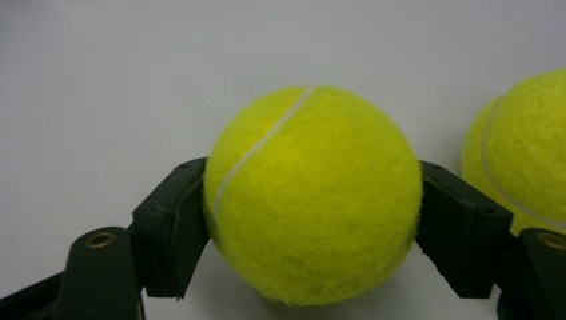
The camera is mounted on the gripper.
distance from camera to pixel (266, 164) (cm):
6.5
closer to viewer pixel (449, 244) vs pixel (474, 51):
pixel (449, 244)
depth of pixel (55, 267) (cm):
11.5
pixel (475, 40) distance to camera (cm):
17.4
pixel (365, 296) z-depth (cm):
11.2
